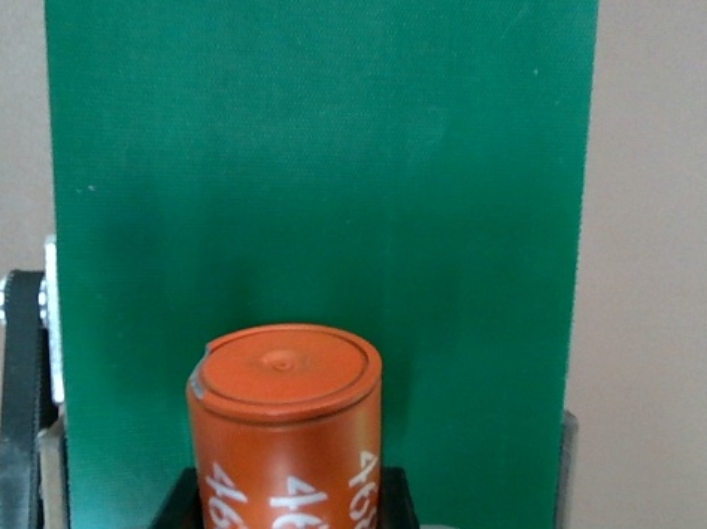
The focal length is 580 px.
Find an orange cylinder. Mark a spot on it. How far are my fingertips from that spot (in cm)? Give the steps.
Where the fingertips would meet: at (293, 499), depth: about 16.4 cm
Orange cylinder: at (284, 397), depth: about 12.1 cm
Forward = object depth - fingertip depth = 12.1 - 16.4 = -4.3 cm
Right of the fingertips: about 0.1 cm
Down from the fingertips: about -3.8 cm
Total distance = sqrt(forward^2 + right^2 + down^2) = sqrt((-4.3)^2 + 0.1^2 + (-3.8)^2) = 5.7 cm
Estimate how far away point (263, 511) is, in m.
0.122
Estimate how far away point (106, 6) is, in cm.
14.5
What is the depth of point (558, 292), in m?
0.171
